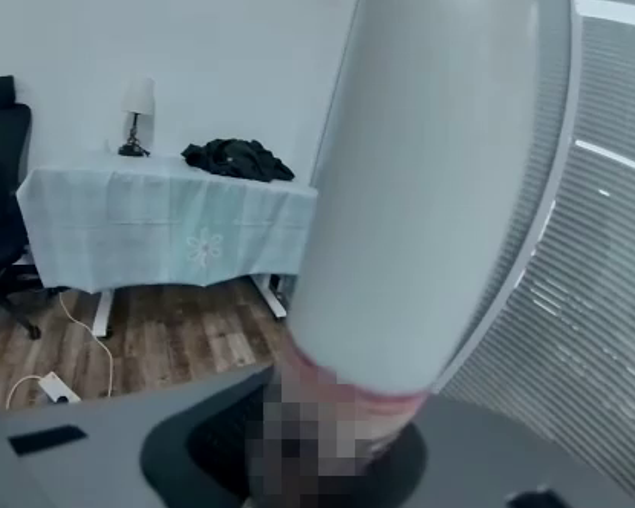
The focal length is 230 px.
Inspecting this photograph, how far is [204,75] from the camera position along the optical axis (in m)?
0.93

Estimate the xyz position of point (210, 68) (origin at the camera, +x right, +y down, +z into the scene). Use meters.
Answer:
(-0.542, -0.977, 0.925)

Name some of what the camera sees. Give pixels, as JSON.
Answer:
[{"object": "thick white handle", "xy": [416, 143]}]

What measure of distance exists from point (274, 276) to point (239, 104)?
1097 millimetres

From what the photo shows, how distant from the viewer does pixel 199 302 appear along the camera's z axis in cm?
121.6

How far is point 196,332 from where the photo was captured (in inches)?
40.26

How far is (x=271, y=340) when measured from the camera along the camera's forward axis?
1.15 metres

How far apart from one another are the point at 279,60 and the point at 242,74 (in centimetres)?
23.9

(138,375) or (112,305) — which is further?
(112,305)

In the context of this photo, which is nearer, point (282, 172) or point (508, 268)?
point (508, 268)

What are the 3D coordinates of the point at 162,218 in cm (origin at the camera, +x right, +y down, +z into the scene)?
(-52.9, -12.2, 68.6)

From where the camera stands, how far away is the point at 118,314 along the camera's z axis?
0.91 m

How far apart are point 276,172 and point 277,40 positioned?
2.603ft

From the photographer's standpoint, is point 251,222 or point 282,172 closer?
point 251,222

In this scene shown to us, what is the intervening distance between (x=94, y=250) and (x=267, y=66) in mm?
1257

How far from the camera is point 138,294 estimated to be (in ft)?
3.53

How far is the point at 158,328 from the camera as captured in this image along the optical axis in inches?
37.35

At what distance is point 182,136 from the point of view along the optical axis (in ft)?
3.37
